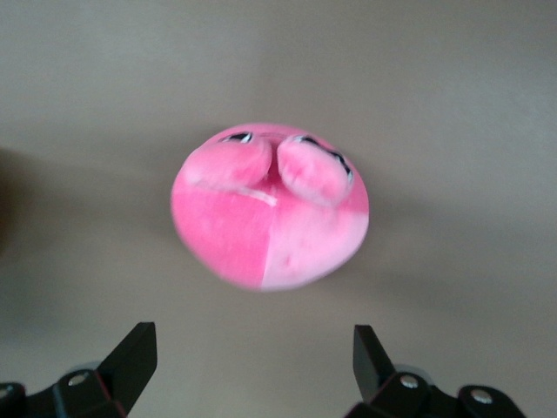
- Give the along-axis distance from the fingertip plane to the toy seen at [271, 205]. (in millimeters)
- 88 millimeters.
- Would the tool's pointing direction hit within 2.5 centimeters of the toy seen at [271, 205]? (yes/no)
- No.
